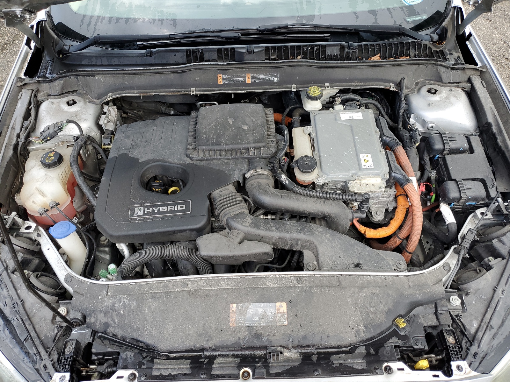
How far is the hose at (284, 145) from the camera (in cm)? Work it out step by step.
Endpoints: (280, 125), (278, 162)
Actual span ≈ 10.8 cm
Span in pixels = √((280 − 278)² + (162 − 125)²) = 37 px
Focal length ≈ 380 px
Distance from the camera = focal length × actual span ÷ span in pixels = 380 × 10.8 ÷ 37 = 110.9 cm
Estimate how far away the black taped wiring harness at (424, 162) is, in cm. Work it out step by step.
Endpoints: (425, 143), (423, 182)
Actual span ≈ 11.6 cm
Span in pixels = √((425 − 423)² + (182 − 143)²) = 39 px
Distance from the camera = focal length × actual span ÷ span in pixels = 380 × 11.6 ÷ 39 = 113.0 cm
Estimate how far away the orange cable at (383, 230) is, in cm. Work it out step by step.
Endpoints: (359, 231), (405, 193)
Actual span ≈ 16.1 cm
Span in pixels = √((405 − 359)² + (231 − 193)²) = 60 px
Distance from the camera = focal length × actual span ÷ span in pixels = 380 × 16.1 ÷ 60 = 102.0 cm
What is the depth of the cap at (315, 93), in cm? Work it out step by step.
Endpoints: (305, 93), (322, 93)
Actual span ≈ 5.2 cm
Span in pixels = 322 − 305 = 17 px
Distance from the camera = focal length × actual span ÷ span in pixels = 380 × 5.2 ÷ 17 = 116.2 cm
